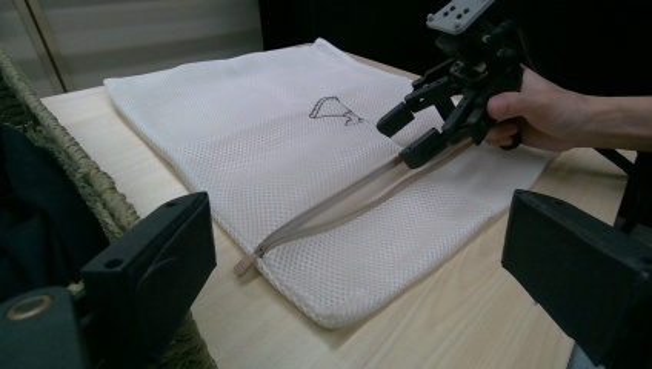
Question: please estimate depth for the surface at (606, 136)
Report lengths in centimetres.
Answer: 31.6 cm.

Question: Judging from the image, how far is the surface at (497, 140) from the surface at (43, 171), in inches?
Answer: 14.5 in

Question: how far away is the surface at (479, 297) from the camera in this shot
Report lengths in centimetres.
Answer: That's 23.8 cm.

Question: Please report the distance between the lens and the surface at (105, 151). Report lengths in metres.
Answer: It's 0.344 m away.

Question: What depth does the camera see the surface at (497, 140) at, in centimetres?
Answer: Close to 34.5 cm.

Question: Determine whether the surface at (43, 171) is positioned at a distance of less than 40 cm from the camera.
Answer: Yes

